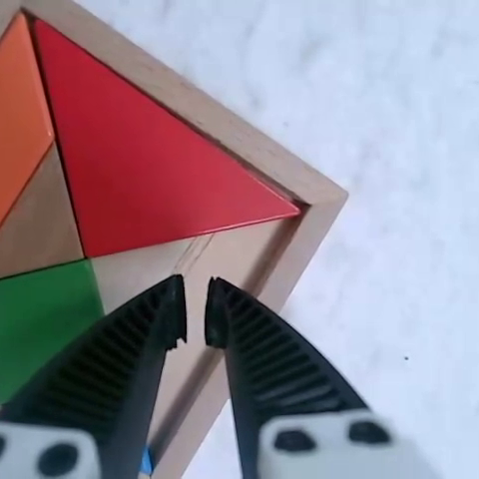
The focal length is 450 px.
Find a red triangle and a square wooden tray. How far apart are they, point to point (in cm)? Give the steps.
Red triangle: pixel (151, 184), depth ≈ 13.5 cm
Square wooden tray: pixel (263, 258), depth ≈ 15.0 cm
Offset in the image plane ≈ 4.2 cm
Depth offset = 15.0 − 13.5 = 1.5 cm
Total distance = √(offset in the image plane² + depth offset²) = √(4.2² + 1.5²) = 4.5 cm
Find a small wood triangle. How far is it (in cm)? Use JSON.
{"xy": [36, 239], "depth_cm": 13.0}
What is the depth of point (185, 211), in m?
0.138
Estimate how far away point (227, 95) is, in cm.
14.6
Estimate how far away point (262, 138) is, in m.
0.140
